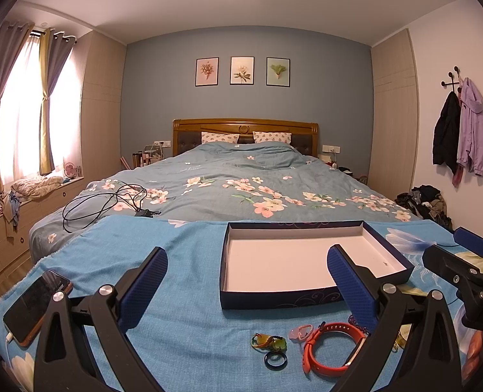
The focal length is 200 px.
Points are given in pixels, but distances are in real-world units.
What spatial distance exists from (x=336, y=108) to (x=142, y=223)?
2.56 meters

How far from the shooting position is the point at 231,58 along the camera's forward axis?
2.06 m

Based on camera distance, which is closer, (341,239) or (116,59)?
(341,239)

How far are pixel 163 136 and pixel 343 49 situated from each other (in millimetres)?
2747

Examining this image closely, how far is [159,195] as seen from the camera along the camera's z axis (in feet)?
2.95

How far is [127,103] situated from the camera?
229.8 centimetres

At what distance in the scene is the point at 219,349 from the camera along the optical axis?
155 mm

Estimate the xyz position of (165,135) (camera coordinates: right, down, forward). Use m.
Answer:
(-1.023, -0.796, 2.424)

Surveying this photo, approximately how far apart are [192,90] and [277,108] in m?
1.10

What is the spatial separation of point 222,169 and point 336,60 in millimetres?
2271

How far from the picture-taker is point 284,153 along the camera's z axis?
6.309 ft

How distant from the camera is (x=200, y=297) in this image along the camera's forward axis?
228 millimetres

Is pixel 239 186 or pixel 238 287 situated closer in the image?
pixel 238 287

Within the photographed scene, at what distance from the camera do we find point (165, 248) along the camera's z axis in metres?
0.32

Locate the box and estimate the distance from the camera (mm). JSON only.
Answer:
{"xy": [312, 267], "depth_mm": 289}

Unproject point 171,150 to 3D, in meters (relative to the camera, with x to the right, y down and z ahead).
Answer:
(-0.924, -0.589, 2.457)

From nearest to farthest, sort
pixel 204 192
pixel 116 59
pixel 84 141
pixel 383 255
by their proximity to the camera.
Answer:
pixel 383 255
pixel 204 192
pixel 84 141
pixel 116 59

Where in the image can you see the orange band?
[333,346]

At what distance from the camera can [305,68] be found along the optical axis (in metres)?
2.03
